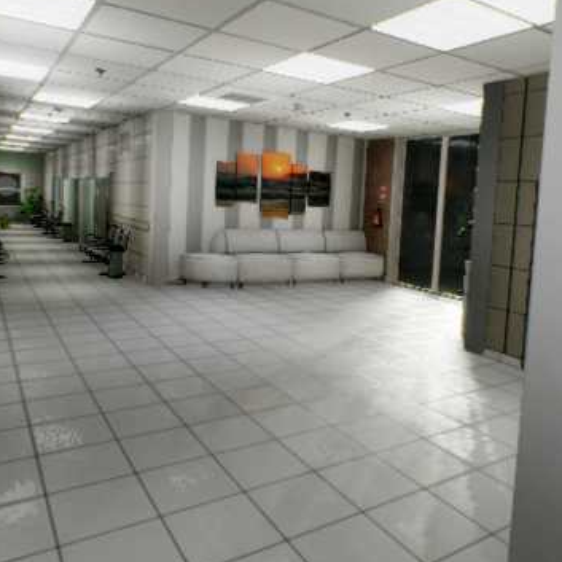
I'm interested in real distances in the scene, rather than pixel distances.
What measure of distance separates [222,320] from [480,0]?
519cm

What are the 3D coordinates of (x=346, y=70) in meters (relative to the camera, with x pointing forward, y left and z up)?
(5.70, -0.77, 2.46)

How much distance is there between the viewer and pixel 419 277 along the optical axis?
10.9 m

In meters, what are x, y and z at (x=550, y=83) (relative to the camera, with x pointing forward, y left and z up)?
(1.63, -0.92, 0.68)

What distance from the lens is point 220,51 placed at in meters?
5.30

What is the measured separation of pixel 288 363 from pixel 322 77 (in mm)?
3460

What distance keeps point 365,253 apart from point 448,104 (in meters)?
4.81

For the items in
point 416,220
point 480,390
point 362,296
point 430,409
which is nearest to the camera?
point 430,409

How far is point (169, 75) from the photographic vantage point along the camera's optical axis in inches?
258

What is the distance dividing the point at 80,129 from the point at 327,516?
12.9 m

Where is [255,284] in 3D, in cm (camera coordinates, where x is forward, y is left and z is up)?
(1057, 49, -2)

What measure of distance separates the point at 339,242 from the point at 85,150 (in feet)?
29.6

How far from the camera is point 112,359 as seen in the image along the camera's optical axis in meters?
5.54

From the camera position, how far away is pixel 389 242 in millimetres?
11357

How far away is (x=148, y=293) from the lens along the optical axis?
9090mm

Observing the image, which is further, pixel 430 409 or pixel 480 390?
pixel 480 390

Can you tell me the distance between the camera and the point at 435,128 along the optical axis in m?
9.39

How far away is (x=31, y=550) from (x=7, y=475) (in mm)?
796

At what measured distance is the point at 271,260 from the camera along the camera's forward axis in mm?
10080

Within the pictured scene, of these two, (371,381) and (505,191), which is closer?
(371,381)

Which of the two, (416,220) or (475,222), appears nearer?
(475,222)

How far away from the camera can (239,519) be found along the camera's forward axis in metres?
2.92

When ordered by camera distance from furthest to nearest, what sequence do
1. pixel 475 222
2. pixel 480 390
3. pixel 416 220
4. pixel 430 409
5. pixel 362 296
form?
1. pixel 416 220
2. pixel 362 296
3. pixel 475 222
4. pixel 480 390
5. pixel 430 409
